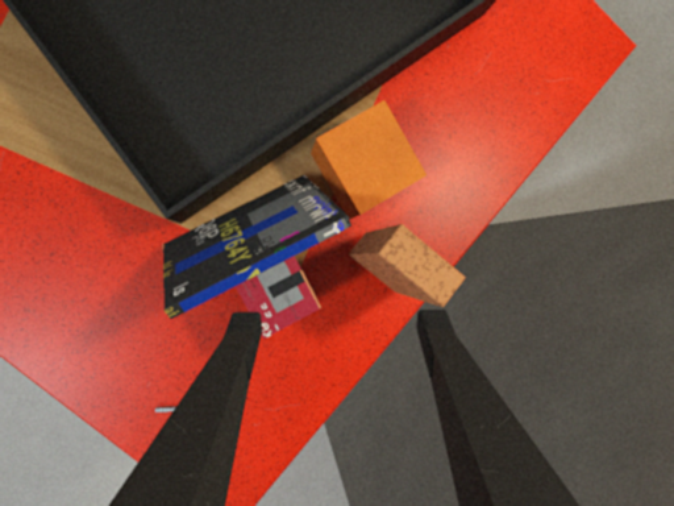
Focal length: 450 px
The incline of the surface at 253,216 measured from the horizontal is 63°.
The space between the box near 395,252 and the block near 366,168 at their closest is 1.6 centimetres.
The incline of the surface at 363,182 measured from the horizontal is 0°.
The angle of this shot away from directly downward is 8°.
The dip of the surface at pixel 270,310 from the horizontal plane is 0°.
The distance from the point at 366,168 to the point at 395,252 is 8.4 centimetres.
